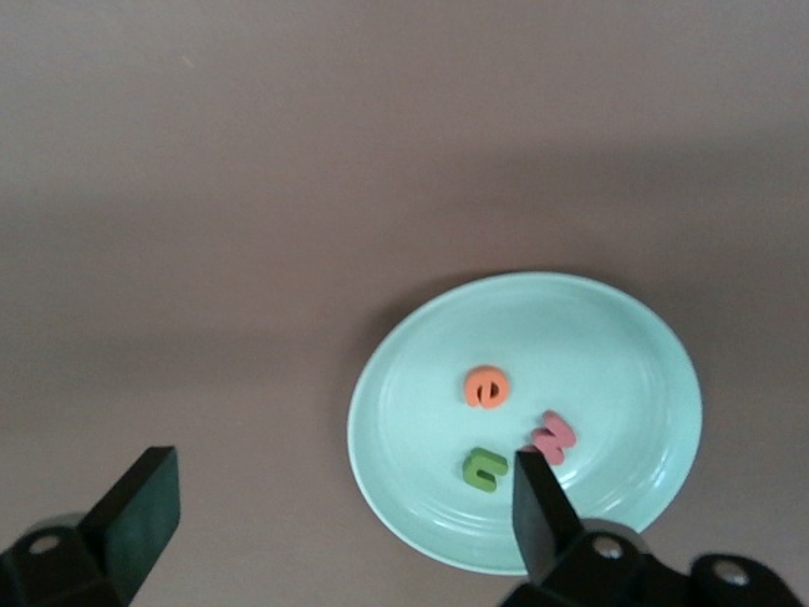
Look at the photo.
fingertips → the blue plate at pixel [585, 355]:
20.4 centimetres
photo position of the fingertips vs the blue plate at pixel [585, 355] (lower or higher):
lower
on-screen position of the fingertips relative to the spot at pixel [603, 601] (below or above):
above
